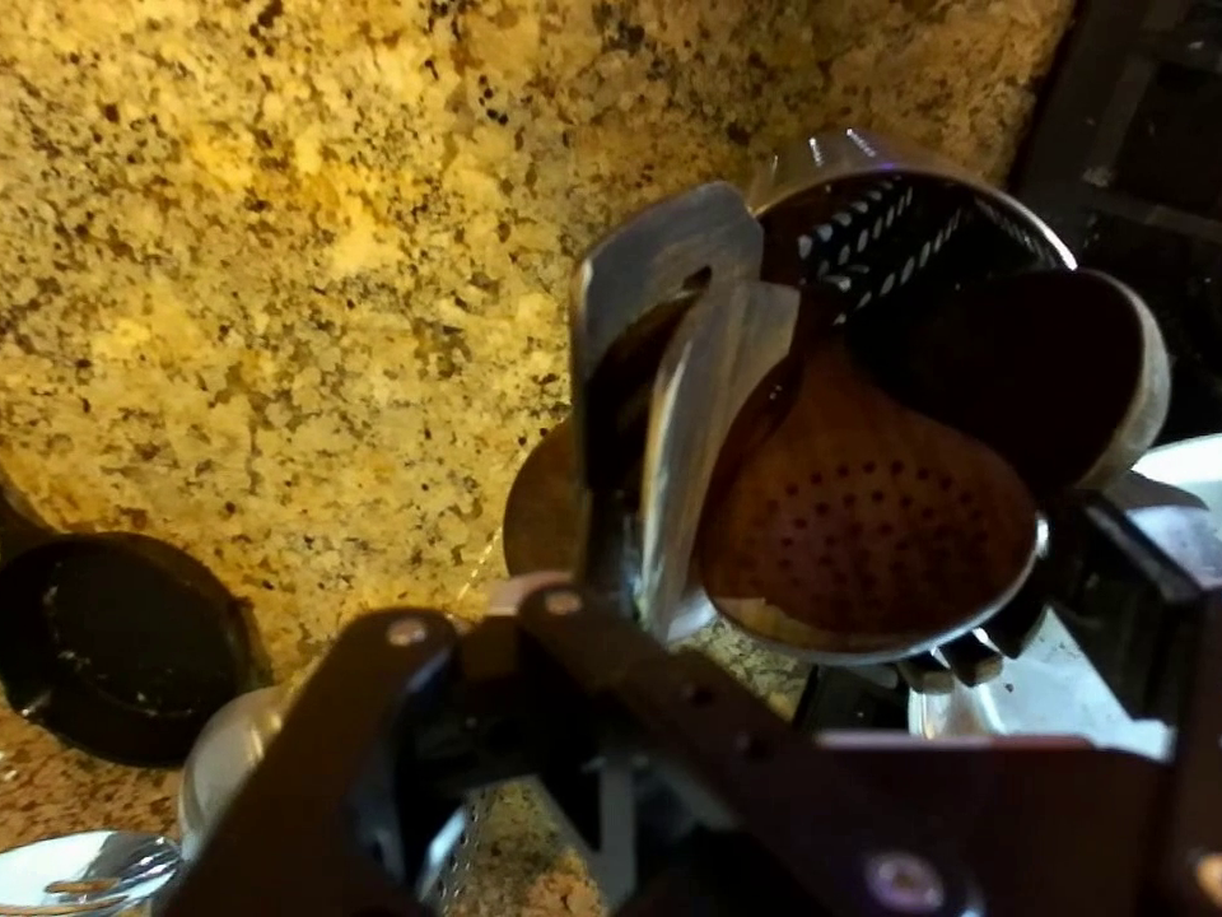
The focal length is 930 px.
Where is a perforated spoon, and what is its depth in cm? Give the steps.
Pixel: (873, 535)
Edge pixels: (751, 455), (974, 616)
Size in pixels = sqrt((974 - 751)^2 + (616 - 455)^2) = 275 px
Actual size ≈ 7.3 cm
Distance = focal length * actual size / size in pixels = 930 * 7.3 / 275 = 24.7 cm
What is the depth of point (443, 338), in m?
0.477
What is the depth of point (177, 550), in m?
0.531
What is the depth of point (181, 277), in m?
0.478
